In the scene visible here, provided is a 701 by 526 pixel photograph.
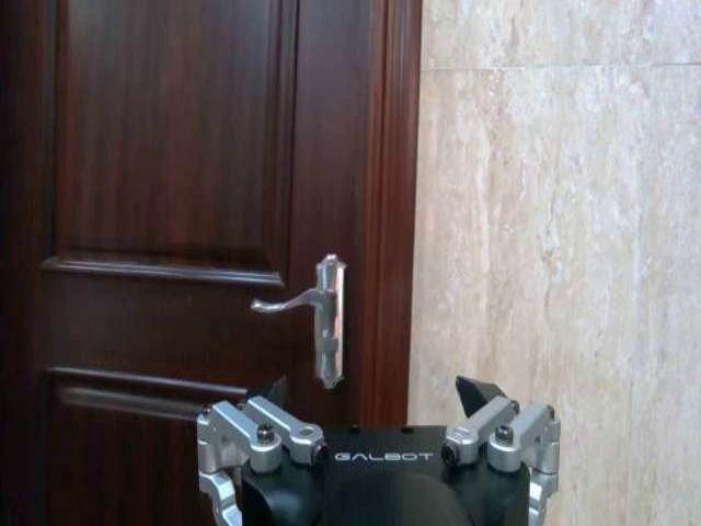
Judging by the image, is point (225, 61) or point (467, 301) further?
point (225, 61)

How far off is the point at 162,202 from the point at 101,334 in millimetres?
203

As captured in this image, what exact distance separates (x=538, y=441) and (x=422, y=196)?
29.1cm

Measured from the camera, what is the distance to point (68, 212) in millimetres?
610

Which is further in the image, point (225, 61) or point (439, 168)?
point (225, 61)

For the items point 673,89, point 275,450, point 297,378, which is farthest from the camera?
point 297,378

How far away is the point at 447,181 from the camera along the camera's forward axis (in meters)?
0.416

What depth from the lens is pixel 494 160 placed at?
40.7 centimetres

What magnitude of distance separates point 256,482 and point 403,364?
0.299 meters

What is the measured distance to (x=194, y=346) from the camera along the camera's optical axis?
57.6 centimetres

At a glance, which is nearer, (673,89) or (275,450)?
(275,450)

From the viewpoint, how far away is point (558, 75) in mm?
396

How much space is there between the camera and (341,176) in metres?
0.530

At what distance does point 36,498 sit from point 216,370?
1.270 ft

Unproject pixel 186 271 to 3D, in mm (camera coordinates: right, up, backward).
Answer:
(-271, -5, -576)

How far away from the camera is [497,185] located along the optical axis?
40.7cm

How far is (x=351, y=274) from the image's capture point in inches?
20.69

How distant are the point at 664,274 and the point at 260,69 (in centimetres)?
55.6

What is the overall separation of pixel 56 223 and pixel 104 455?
310mm

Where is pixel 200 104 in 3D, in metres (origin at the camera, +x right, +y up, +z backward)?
(-0.246, 0.194, -0.570)

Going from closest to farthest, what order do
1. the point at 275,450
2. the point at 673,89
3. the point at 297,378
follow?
the point at 275,450
the point at 673,89
the point at 297,378

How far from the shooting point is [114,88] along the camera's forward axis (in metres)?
0.595

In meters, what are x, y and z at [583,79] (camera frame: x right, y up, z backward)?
(0.250, 0.154, -0.392)
